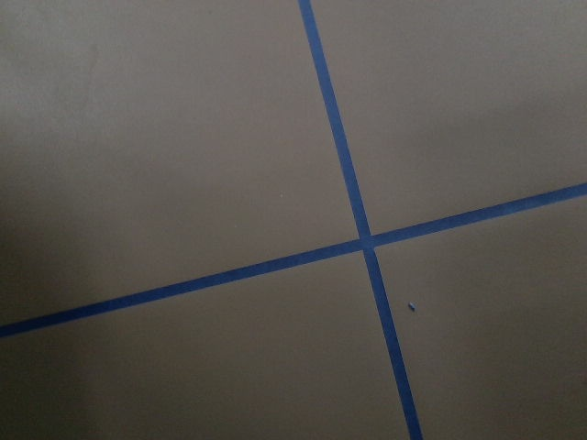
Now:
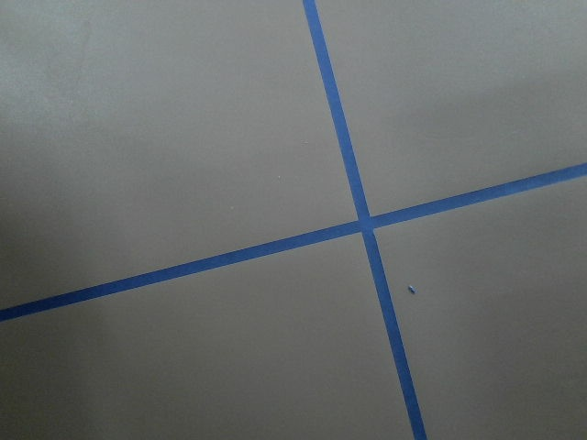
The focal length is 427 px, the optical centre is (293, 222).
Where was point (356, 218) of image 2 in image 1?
[357, 237]
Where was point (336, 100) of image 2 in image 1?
[337, 121]
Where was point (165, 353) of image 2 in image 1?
[169, 369]
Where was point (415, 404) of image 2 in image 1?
[415, 421]
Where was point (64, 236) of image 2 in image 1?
[71, 253]
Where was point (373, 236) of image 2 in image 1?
[374, 254]
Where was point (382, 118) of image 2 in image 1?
[382, 139]
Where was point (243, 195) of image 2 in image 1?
[246, 214]
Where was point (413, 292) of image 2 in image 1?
[413, 309]
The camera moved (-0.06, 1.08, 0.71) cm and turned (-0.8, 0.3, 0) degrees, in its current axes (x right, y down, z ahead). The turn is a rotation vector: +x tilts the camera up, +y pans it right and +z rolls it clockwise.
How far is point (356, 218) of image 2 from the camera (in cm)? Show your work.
In image 1: (357, 237)
Lens distortion: small
With the camera's turn undone = (357, 237) rotated by (0.8, -0.3, 0) degrees = (355, 231)
Shift in y = 231 - 218 = 13 px
Pixels from centre = 231 - 222 = 9 px
Depth = (focal length · move down - pixels from centre · move ahead) / shift = (427 · 1.08 - 9 · 0.71) / 13 = (461.16 - 6.39) / 13 = 454.77 / 13 = 35.0 cm
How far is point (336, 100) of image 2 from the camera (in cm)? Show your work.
In image 1: (337, 121)
Lens distortion: small
With the camera's turn undone = (337, 121) rotated by (0.8, -0.3, 0) degrees = (335, 115)
Shift in y = 115 - 100 = 15 px
Pixels from centre = 115 - 222 = -107 px
Depth = (focal length · move down - pixels from centre · move ahead) / shift = (427 · 1.08 - (-107) · 0.71) / 15 = (461.16 - (-75.97)) / 15 = 537.13 / 15 = 35.8 cm
